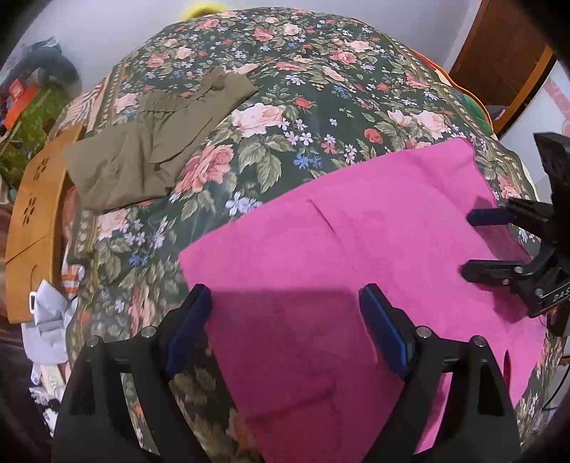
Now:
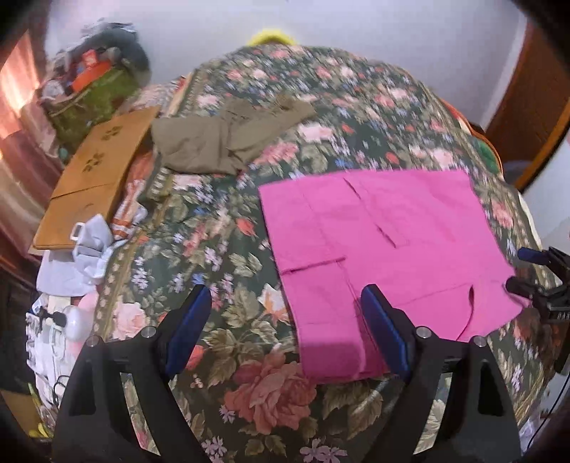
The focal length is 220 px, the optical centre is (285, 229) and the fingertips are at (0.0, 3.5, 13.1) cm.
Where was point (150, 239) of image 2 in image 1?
[92, 316]
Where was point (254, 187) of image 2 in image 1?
[176, 245]
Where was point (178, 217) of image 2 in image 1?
[114, 273]
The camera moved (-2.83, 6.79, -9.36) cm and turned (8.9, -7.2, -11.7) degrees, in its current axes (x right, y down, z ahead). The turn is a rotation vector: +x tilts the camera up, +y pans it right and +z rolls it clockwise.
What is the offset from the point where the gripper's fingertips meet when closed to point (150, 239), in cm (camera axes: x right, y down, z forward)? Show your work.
Match in image 1: (92, 316)
Lens distortion: too large to triangulate
Depth by eye ≈ 27.3 cm
Right of the camera ≈ -19.6 cm
Down from the camera ≈ 1.4 cm
Offset = (right, down, depth) - fingertips = (-19.6, 1.4, 27.3) - (0.0, 3.5, 13.1) = (-19.6, -2.1, 14.2) cm
Between the fingers? no
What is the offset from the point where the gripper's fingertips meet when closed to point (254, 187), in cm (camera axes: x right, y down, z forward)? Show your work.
Match in image 1: (176, 245)
Lens distortion: small
With the camera's turn undone = (176, 245) rotated by (-8.9, 7.2, 11.7) degrees = (203, 259)
Parallax in y = 259 - 187 = 72 px
Pixels from centre = 259 - 229 = 30 px
Depth = (focal length · move down - pixels from centre · move ahead) / parallax = (220 · 6.79 - 30 · (-9.36)) / 72 = (1493.8 - (-280.8)) / 72 = 1774.6 / 72 = 24.6 cm
Right of the camera ≈ -3.6 cm
Down from the camera ≈ -4.9 cm
Offset = (right, down, depth) - fingertips = (-3.6, -4.9, 24.6) - (0.0, 3.5, 13.1) = (-3.6, -8.4, 11.5) cm
Between the fingers? no
